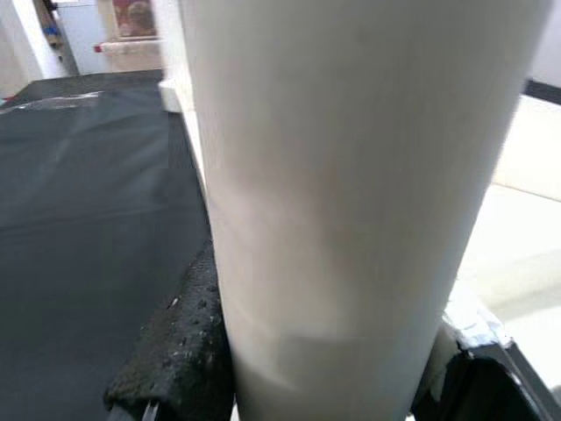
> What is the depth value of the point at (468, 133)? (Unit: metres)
Measured from the camera, the point at (468, 133) is 0.047 metres away.
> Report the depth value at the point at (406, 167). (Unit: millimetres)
The camera sees the point at (406, 167) at a depth of 48 millimetres.
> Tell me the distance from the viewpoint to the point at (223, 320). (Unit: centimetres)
From the lens, the point at (223, 320) is about 6.1 centimetres away.
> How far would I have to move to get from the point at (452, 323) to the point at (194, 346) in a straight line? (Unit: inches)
From the point at (452, 323) to the point at (194, 346) it is 1.7 inches.
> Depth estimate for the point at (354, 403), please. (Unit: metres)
The distance between the lens and the point at (354, 403) is 0.059 metres.
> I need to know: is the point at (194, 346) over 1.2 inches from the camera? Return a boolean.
true
